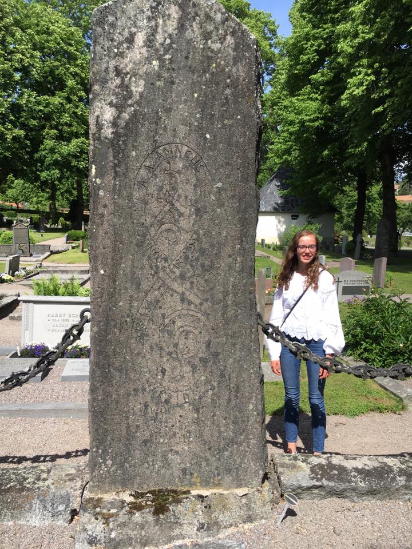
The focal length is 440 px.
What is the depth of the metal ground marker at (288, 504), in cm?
274.2
